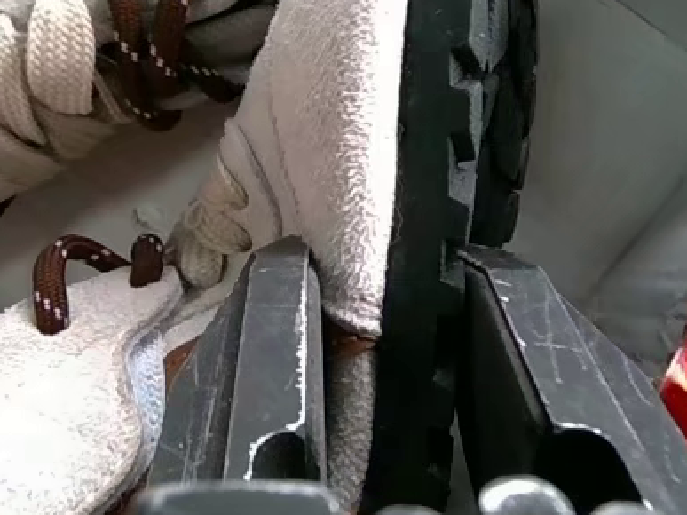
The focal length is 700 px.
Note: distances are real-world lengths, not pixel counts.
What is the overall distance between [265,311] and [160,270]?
0.052m

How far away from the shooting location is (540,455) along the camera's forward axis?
0.213 ft

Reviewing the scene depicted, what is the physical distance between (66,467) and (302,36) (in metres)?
0.070

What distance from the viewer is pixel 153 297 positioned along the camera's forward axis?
0.116 metres

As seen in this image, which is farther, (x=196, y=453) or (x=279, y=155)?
(x=279, y=155)

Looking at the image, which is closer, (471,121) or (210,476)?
(210,476)

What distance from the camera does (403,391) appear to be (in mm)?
91

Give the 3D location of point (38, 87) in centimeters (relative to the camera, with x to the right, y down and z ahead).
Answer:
(-4.9, -2.7, 11.1)

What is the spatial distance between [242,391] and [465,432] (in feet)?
0.112

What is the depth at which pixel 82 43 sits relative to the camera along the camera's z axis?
0.110 metres

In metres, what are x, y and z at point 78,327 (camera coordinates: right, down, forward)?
(-0.040, 0.011, 0.106)

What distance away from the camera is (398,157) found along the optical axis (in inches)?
3.54

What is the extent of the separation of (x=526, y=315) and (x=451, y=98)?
0.101 ft

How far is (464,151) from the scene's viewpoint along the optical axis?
0.091m

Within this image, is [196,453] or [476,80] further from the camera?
[476,80]

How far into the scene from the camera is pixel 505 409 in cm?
7.3

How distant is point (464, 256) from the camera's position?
0.091 m

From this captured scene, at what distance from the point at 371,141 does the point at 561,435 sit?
4.3cm

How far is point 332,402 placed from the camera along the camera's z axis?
9.3 centimetres

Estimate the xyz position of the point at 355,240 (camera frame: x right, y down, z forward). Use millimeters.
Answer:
(2, -2, 93)
